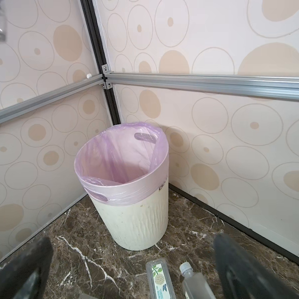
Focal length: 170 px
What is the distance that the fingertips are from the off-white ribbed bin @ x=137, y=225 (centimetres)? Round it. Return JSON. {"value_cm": 38}
